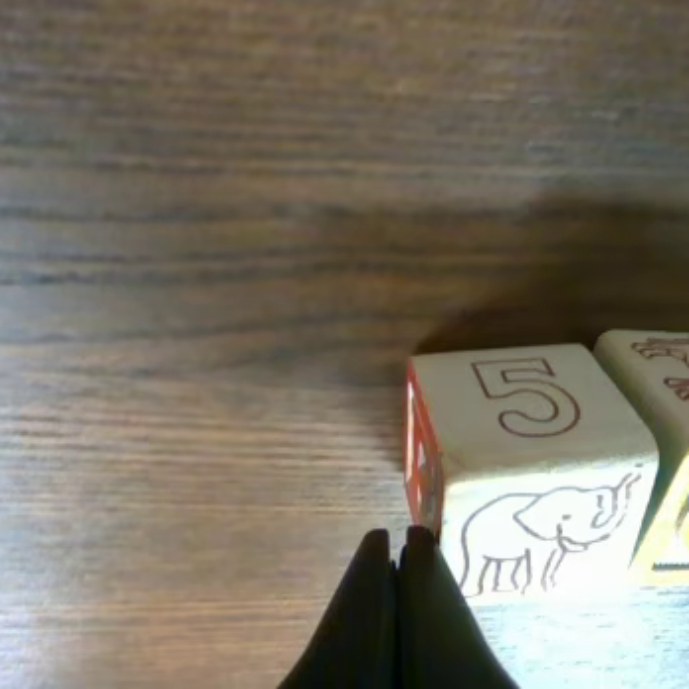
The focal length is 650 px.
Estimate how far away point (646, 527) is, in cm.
9.6
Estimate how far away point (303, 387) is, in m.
0.109
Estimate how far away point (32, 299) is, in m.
0.094
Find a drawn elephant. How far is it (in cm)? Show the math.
Pixel: (527, 529)
Opposite edges: (462, 552), (617, 528)
Apparent size = sqrt((617 - 462)**2 + (552 - 528)**2) = 157 px
True size ~ 2.3 cm
Depth = focal length * true size / apparent size = 650 * 2.3 / 157 = 9.5 cm
